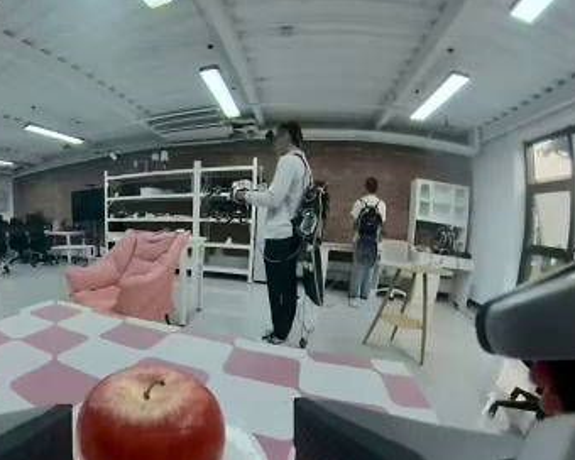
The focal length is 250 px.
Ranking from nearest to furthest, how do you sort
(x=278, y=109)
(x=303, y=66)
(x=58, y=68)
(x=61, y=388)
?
1. (x=61, y=388)
2. (x=58, y=68)
3. (x=303, y=66)
4. (x=278, y=109)

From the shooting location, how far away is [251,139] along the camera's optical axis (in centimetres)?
486.2

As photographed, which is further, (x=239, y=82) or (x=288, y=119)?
(x=288, y=119)

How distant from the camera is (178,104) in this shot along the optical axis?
3829 mm

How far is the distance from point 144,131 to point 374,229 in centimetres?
452.3

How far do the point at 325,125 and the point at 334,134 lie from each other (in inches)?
16.44

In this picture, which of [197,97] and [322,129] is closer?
[197,97]

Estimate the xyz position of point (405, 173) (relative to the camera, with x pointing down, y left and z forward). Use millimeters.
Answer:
(-1073, -2193, 4997)

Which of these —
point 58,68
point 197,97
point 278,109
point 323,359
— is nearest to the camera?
point 323,359

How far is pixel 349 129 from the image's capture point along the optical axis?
471.2cm

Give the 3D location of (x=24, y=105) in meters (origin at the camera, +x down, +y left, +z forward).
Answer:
(-2.230, 3.655, 2.467)

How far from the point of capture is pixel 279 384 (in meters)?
0.241

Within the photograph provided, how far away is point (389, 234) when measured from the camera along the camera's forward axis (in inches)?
193.89

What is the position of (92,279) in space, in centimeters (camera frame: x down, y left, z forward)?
(29.9, 130.8, 136.8)

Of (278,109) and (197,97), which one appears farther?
(278,109)

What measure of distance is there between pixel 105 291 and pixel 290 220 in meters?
1.368

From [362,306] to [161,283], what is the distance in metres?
2.854

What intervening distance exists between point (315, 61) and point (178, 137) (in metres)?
2.870

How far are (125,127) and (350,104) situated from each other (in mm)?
3987

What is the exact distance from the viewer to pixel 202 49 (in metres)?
2.638

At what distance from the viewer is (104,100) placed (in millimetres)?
2889

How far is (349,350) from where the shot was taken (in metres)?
2.112

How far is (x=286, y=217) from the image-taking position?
1.796 meters
